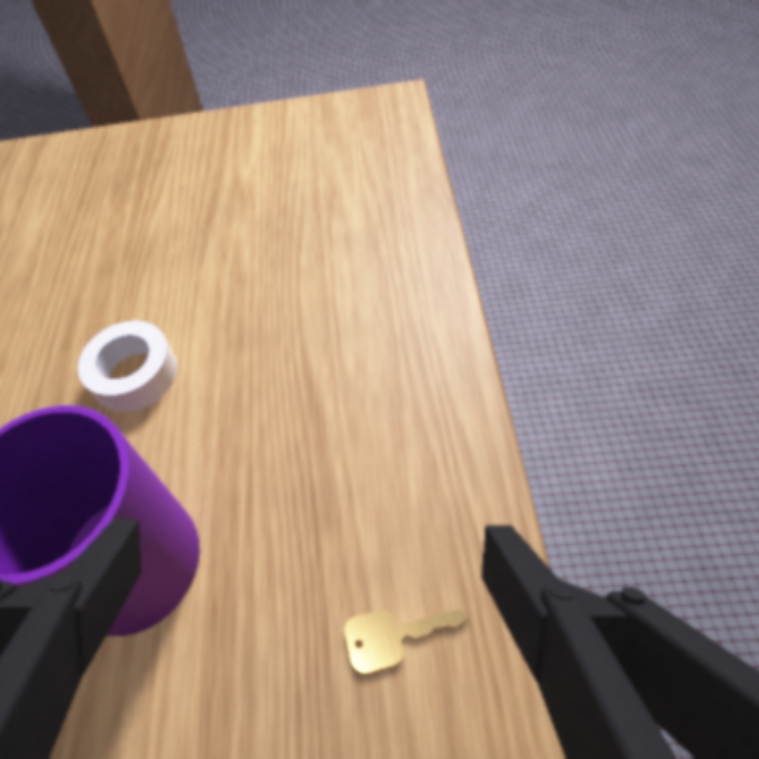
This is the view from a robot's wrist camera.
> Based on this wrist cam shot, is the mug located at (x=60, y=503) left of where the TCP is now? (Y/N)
Y
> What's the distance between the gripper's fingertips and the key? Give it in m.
0.107 m
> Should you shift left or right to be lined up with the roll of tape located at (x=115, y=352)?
left
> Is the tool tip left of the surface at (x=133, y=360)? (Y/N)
N
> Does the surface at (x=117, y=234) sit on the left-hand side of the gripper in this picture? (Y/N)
Y
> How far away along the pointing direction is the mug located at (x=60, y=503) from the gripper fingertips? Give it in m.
0.103 m
